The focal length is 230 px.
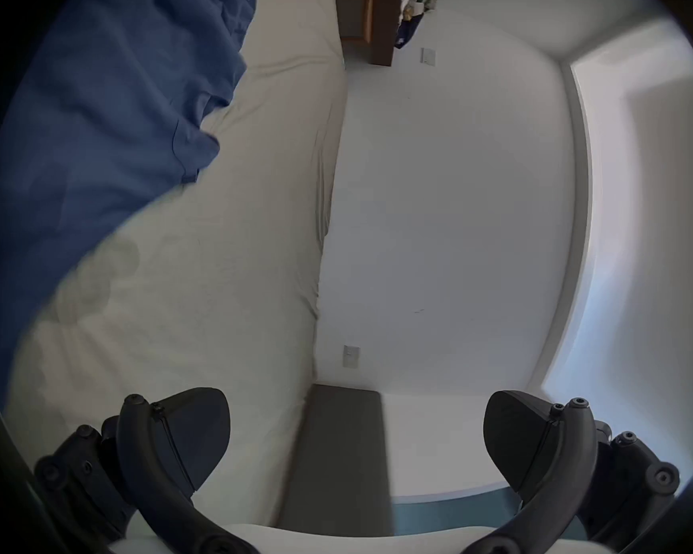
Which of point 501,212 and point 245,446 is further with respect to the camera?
point 501,212

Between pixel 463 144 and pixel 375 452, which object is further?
pixel 463 144

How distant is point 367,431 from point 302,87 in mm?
1570

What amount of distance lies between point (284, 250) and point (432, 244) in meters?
0.945

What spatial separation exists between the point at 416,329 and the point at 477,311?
1.469 feet

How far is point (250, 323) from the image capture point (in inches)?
19.98

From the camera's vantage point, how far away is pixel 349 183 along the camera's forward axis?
1.275m

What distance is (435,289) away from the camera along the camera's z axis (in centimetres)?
135.3

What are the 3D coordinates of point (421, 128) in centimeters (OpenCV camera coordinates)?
(45.1, -92.6, 116.2)

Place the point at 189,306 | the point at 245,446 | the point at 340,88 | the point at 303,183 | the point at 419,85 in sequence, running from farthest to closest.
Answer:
the point at 419,85, the point at 340,88, the point at 303,183, the point at 245,446, the point at 189,306

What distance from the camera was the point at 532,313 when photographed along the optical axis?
1320 mm

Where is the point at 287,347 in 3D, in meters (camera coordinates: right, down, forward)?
(-0.226, 0.268, 0.821)

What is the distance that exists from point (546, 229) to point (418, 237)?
3.346ft

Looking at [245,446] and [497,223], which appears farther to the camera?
[497,223]

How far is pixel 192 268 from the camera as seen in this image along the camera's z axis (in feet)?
0.954

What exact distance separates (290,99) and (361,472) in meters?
1.449

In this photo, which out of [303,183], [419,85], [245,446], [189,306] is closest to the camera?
[189,306]

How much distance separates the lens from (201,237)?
0.994 ft

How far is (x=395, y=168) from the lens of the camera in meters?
1.233

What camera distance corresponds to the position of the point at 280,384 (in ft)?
2.460

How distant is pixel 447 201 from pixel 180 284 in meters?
1.372

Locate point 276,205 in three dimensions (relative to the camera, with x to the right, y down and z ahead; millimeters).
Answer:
(-187, -189, 571)

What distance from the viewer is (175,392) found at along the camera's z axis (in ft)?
0.801
